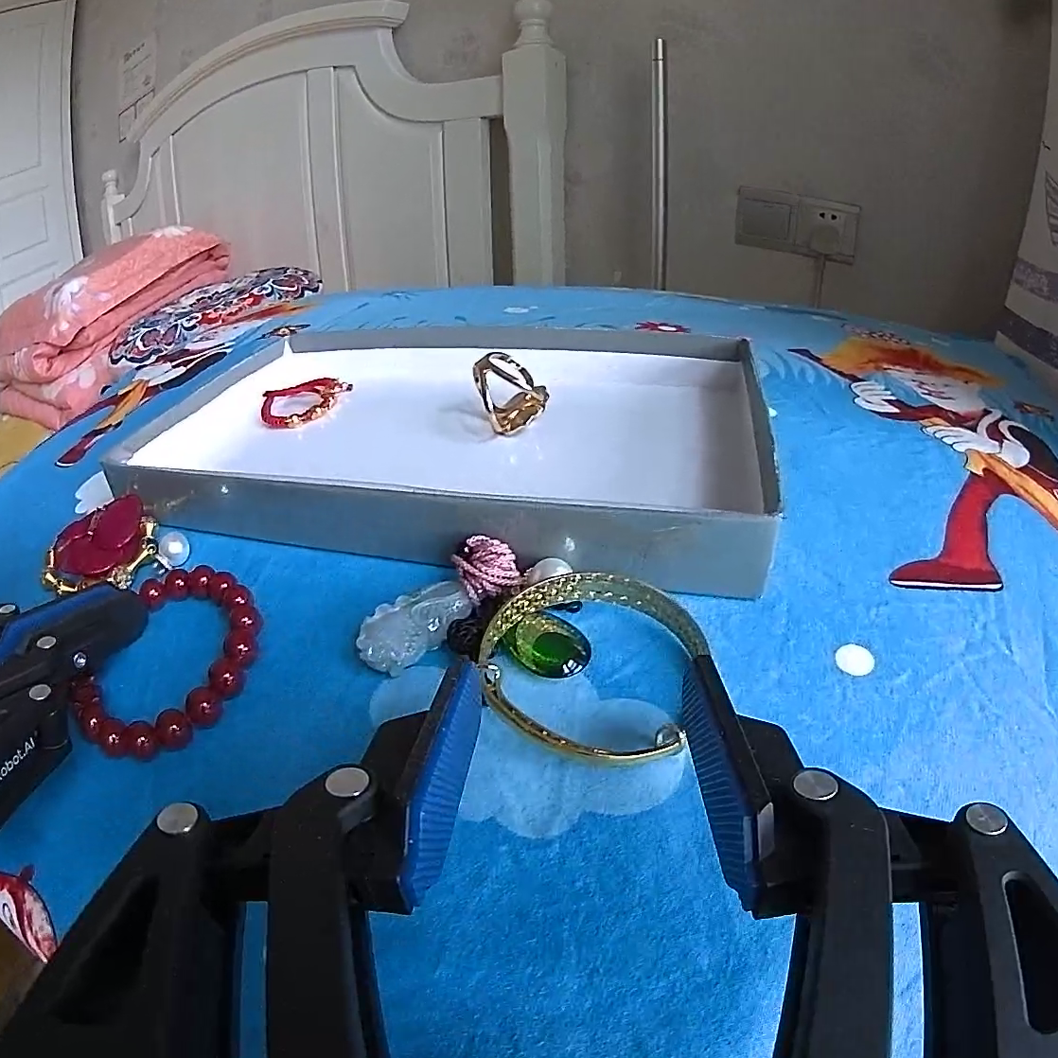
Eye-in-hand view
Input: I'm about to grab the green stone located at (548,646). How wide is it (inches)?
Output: 0.8 inches
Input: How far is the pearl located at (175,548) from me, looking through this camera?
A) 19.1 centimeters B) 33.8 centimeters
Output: A
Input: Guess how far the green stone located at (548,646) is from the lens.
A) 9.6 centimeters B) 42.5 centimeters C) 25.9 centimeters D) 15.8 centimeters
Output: D
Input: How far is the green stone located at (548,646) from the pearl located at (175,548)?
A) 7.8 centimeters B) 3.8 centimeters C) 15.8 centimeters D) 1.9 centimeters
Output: C
